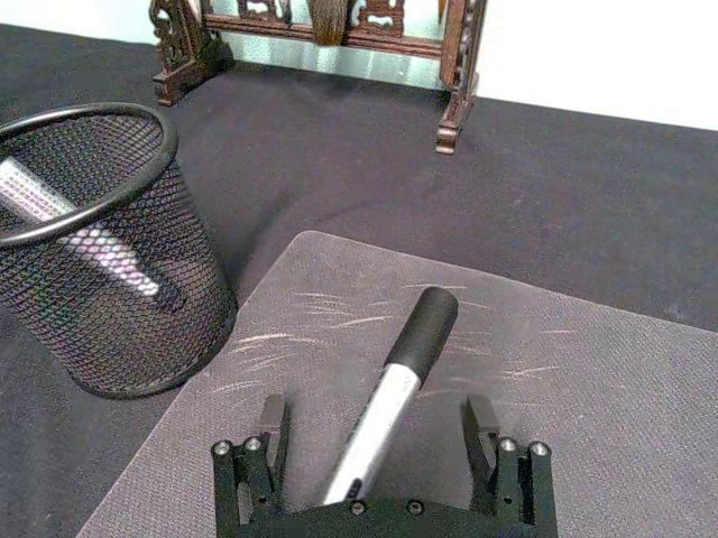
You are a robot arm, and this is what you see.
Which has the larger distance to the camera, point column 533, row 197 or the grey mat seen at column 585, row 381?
point column 533, row 197
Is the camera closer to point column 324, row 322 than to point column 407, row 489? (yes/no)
no
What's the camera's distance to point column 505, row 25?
34 centimeters
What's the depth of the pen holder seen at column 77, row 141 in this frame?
19 centimeters
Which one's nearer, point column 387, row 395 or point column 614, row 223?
point column 387, row 395
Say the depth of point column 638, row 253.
25 centimeters
